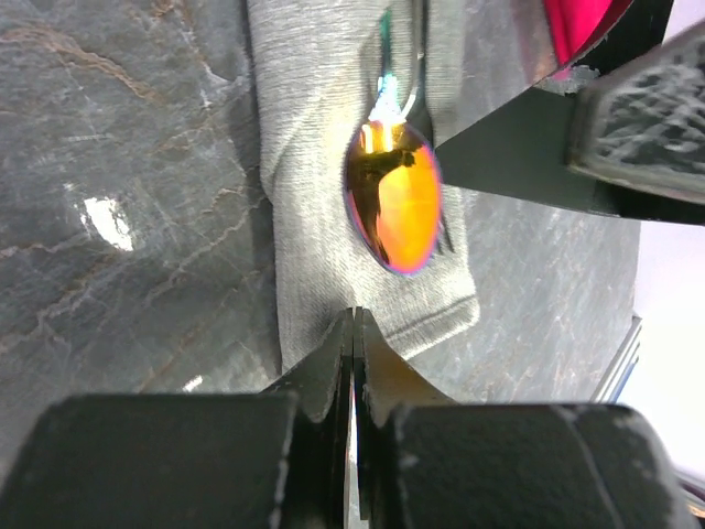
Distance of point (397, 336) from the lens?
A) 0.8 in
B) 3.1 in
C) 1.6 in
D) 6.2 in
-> D)
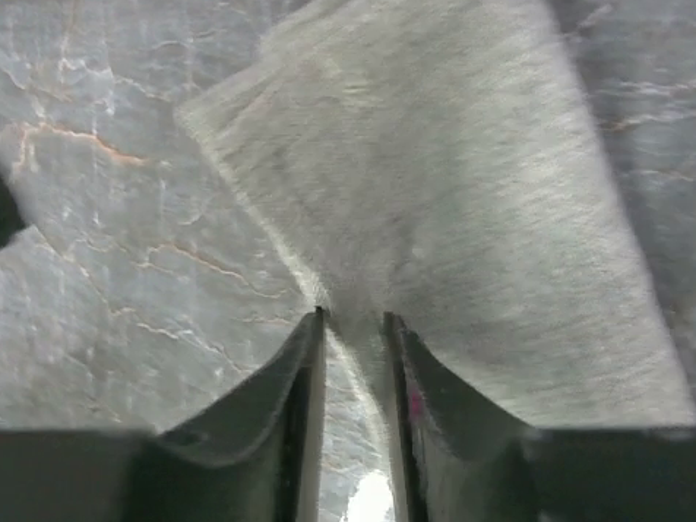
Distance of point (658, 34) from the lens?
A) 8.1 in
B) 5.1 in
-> B)
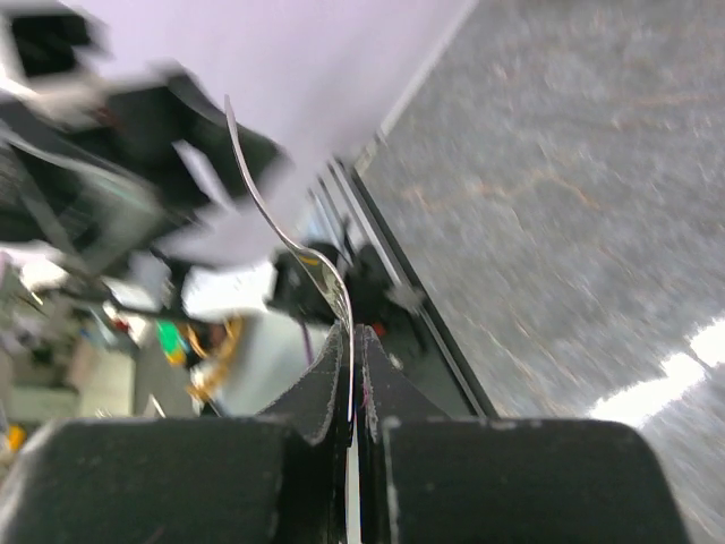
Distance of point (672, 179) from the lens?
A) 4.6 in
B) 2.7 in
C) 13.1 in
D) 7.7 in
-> C)
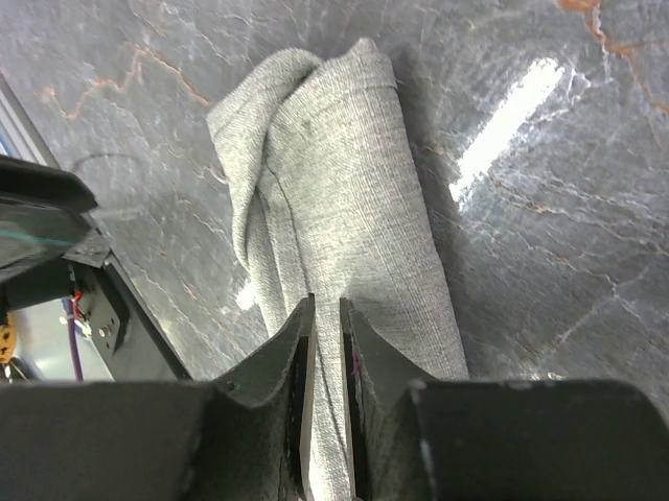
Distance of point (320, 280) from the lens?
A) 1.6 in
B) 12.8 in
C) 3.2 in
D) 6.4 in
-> D)
